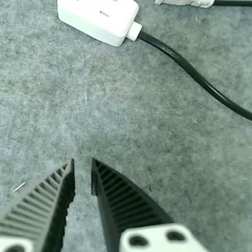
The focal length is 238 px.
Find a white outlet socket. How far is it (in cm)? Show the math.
Position in the image: (98, 16)
Opposite edges: (65, 23), (133, 23)
Size in pixels = 133 - 65 = 68 px
Real size: about 4.1 cm
Depth = focal length * real size / size in pixels = 238 * 4.1 / 68 = 14.3 cm
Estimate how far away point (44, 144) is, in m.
0.144
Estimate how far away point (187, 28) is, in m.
0.151
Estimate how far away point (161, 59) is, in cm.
14.9
